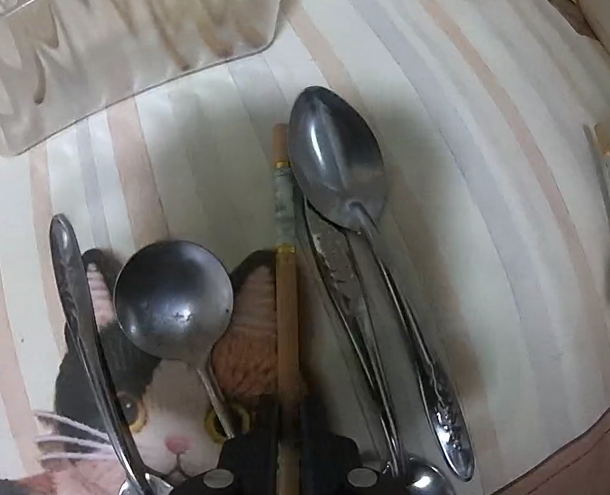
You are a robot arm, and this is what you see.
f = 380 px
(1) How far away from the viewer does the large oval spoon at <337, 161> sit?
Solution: 133 millimetres.
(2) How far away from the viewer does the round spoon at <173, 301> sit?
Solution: 113 millimetres.
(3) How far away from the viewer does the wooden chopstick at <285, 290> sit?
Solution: 128 millimetres.
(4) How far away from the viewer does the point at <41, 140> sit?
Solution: 140 millimetres.
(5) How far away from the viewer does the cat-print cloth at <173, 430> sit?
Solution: 115 millimetres.
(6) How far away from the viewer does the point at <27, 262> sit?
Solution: 125 millimetres.
